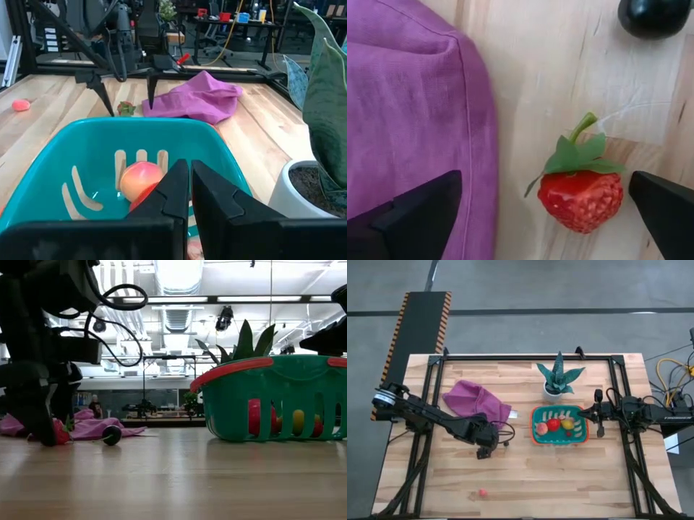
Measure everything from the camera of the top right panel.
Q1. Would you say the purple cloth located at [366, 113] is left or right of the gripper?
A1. Left

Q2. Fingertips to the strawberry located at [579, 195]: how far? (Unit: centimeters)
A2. Approx. 1.8 cm

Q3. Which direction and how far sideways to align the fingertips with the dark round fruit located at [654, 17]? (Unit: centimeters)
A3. Right 4.0 cm

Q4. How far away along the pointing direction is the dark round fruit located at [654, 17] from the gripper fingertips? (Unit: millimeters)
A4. Approx. 9 mm

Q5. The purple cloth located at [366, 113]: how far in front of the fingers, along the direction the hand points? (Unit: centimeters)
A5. Approx. 1.1 cm

